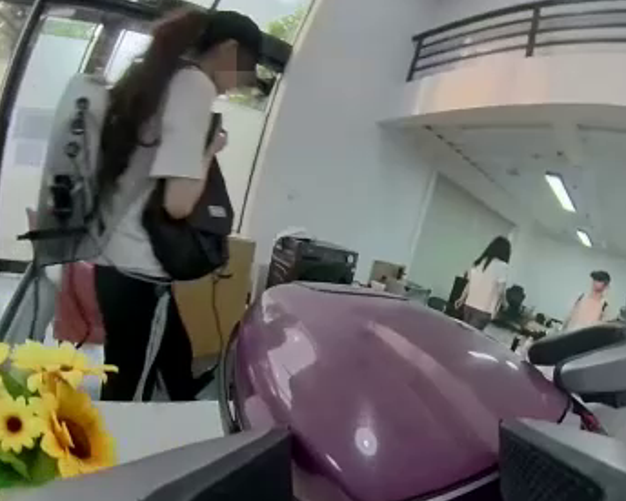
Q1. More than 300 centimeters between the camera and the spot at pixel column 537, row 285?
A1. yes

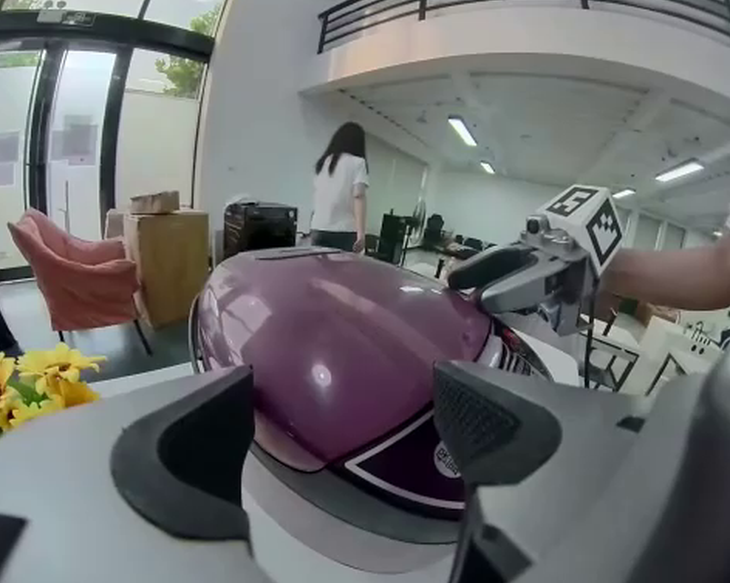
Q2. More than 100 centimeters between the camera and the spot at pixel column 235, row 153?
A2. yes

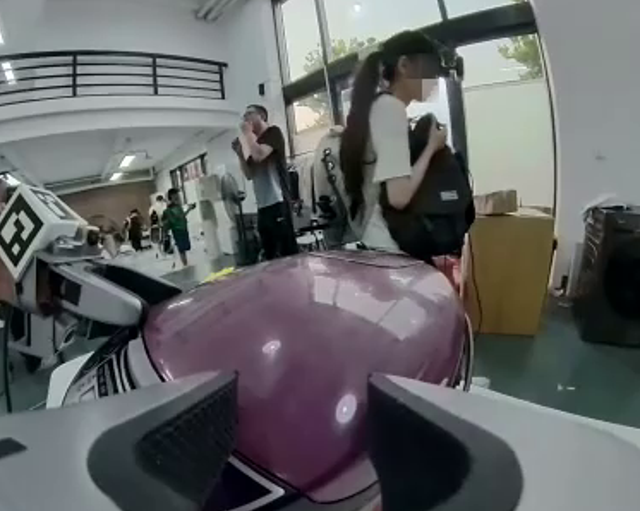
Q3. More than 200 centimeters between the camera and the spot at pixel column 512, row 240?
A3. no

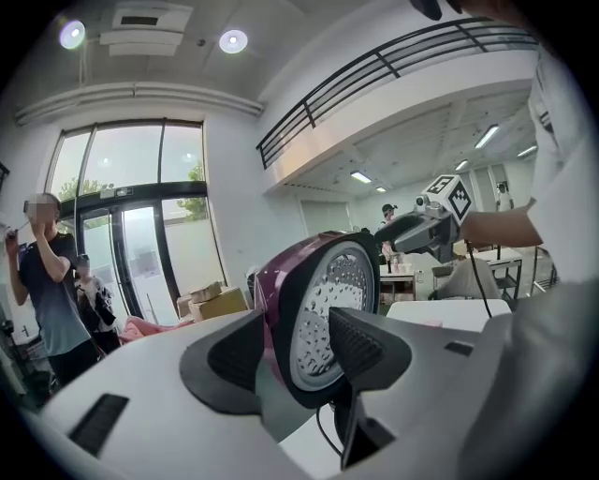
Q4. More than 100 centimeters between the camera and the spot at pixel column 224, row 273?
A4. yes

